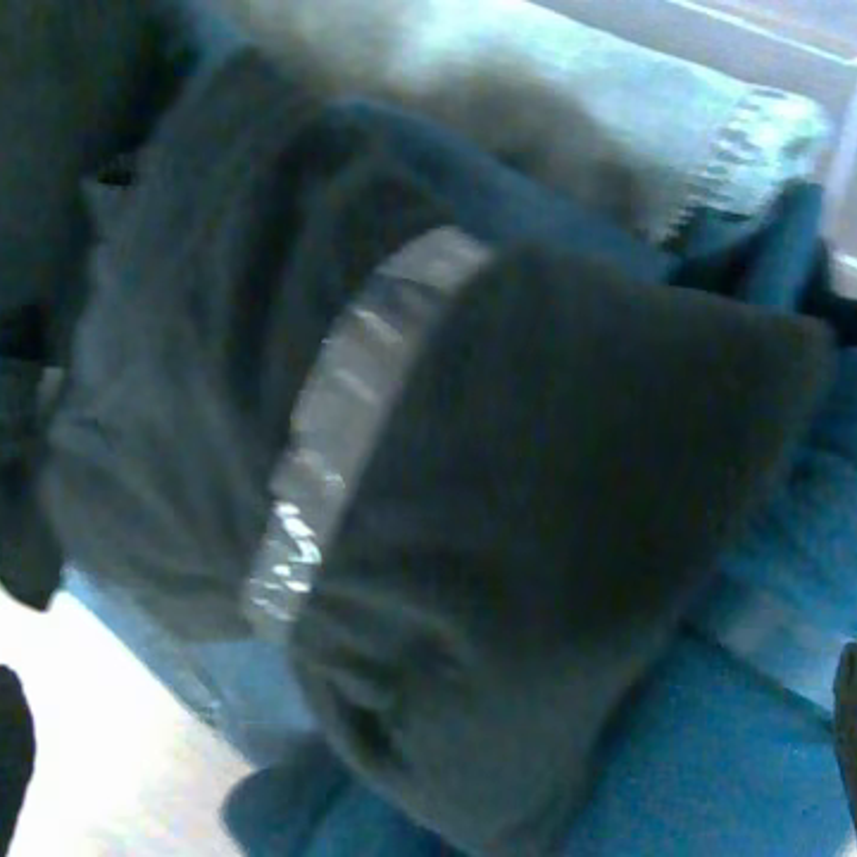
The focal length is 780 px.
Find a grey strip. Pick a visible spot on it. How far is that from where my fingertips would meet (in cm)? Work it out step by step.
Where the fingertips would meet: pixel (393, 709), depth ≈ 9.5 cm
Grey strip: pixel (379, 334), depth ≈ 14.5 cm
Forward = object depth − fingertip depth = 14.5 − 9.5 = 5.0 cm
Right of the fingertips ≈ -0.3 cm
Down from the fingertips ≈ -5.2 cm
Distance = √(forward² + right² + down²) = √(5.0² + (-0.3)² + (-5.2)²) = 7.2 cm
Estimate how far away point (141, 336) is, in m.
0.173
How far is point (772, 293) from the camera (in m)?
0.163
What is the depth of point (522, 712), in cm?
13.3
